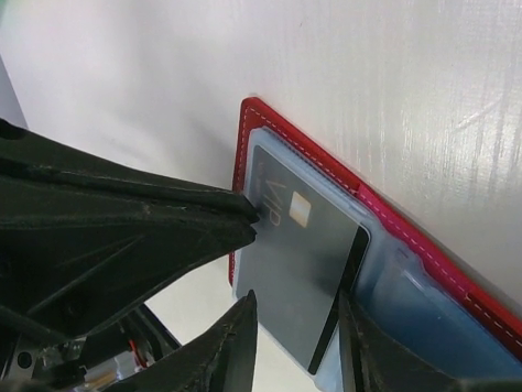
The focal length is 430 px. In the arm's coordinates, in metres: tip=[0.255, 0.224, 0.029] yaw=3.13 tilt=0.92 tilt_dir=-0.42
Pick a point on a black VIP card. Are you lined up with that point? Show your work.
Black VIP card: at (306, 252)
Spot straight below the gripper: (321, 293)
Error right in the image ≈ -0.007 m
Error up in the image ≈ 0.014 m
Image right, in the arm's axes = (cos(yaw), sin(yaw)) = (cos(3.13), sin(3.13)) = (-1.000, 0.012)
Image up, in the arm's axes = (-sin(yaw), cos(yaw)) = (-0.012, -1.000)
Move = error right * image right + error up * image up = -0.007 * (-1.000, 0.012) + 0.014 * (-0.012, -1.000) = (0.007, -0.014) m
Target = tip + move = (0.255, 0.224) + (0.007, -0.014) = (0.262, 0.210) m
Distance to move = sqrt(0.007^2 + (-0.014)^2) = 0.016 m
Lined up (within 0.02 m)? 0.016 < 0.02, so yes
